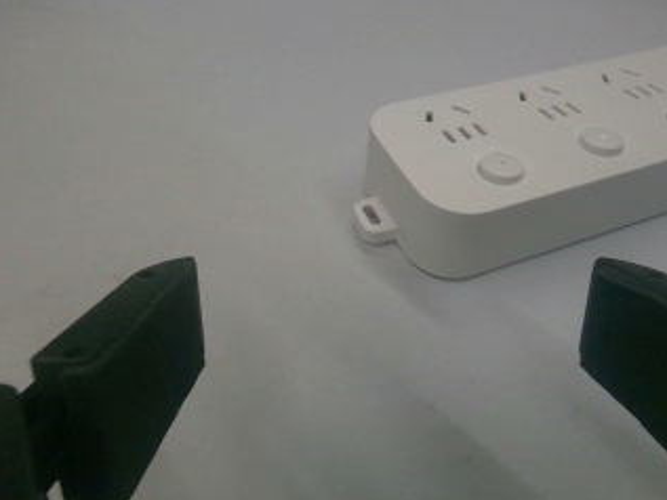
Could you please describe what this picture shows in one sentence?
A white power strip with sockets and round buttons lies on a pale surface, with the two dark jaws of a gripper in the foreground.
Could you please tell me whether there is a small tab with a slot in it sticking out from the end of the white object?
Yes, a small slotted tab sticks out from its end.
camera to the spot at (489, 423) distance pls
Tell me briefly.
Looks like 12.5 centimeters.
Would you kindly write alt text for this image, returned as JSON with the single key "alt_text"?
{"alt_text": "Wrist-camera view of a white multi-socket power strip on a plain light surface, framed by two dark gripper fingers."}
